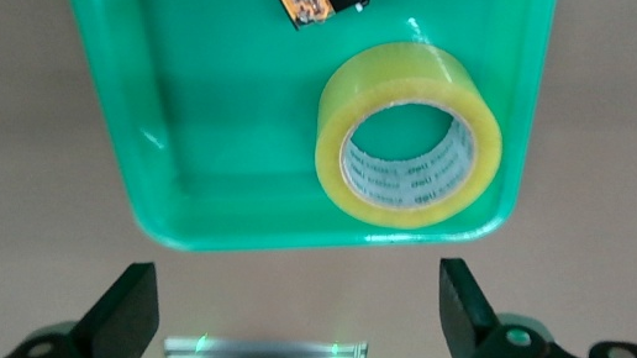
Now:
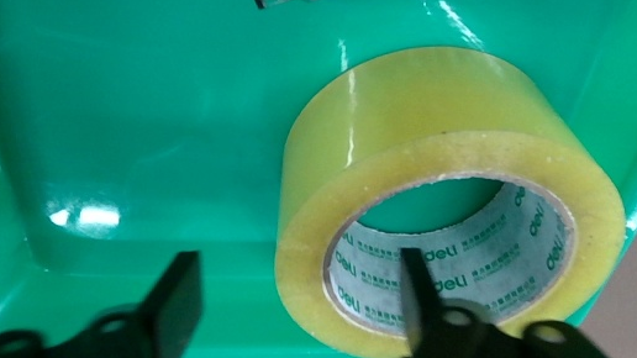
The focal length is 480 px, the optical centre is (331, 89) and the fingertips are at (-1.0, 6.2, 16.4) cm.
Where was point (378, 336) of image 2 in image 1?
[378, 208]
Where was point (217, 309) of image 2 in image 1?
[288, 214]
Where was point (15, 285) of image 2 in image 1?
[174, 203]
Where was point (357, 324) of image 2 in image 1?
[364, 199]
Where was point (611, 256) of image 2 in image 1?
[497, 146]
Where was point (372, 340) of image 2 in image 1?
[374, 211]
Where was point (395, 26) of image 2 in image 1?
[370, 33]
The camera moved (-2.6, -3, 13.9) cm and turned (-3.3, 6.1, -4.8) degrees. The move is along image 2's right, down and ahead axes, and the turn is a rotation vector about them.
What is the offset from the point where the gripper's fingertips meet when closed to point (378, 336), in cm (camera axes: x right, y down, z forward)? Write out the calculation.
Same point in image 1: (378, 208)
Lens distortion: small
Corrected for the turn = (378, 208) rotated by (3.3, -6.1, 4.8) degrees = (318, 180)
Disparity in y = 180 - 336 = -156 px
Pixels from centre = 180 - 89 = 91 px
Depth = (focal length × move down - pixels from centre × move ahead) / disparity = (480 × (-3) - 91 × 13.9) / (-156) = (-1440 - 1264.9) / (-156) = -2704.9 / (-156) = 17.3 cm
Right of the camera = (x - centre x) × depth / focal length = (378 - 331) × 17.3 / 480 = 1.7 cm
Down from the camera = (y - centre y) × depth / focal length = (336 - 89) × 17.3 / 480 = 8.9 cm
Offset = (right, down, depth) - fingertips = (1.7, 8.9, 17.3) - (-1.0, 6.2, 16.4) = (2.7, 2.7, 0.9) cm
Is that point where the fingertips would close? no
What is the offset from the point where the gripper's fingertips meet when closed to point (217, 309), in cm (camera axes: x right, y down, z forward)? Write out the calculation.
Same point in image 1: (288, 214)
Lens distortion: small
Corrected for the turn = (288, 214) rotated by (3.3, -6.1, 4.8) degrees = (227, 181)
Disparity in y = 181 - 309 = -128 px
Pixels from centre = 181 - 89 = 92 px
Depth = (focal length × move down - pixels from centre × move ahead) / disparity = (480 × (-3) - 92 × 13.9) / (-128) = (-1440 - 1278.8) / (-128) = -2718.8 / (-128) = 21.2 cm
Right of the camera = (x - centre x) × depth / focal length = (217 - 331) × 21.2 / 480 = -5.0 cm
Down from the camera = (y - centre y) × depth / focal length = (309 - 89) × 21.2 / 480 = 9.7 cm
Offset = (right, down, depth) - fingertips = (-5.0, 9.7, 21.2) - (-1.0, 6.2, 16.4) = (-4.0, 3.5, 4.8) cm
Is that point where the fingertips would close? no
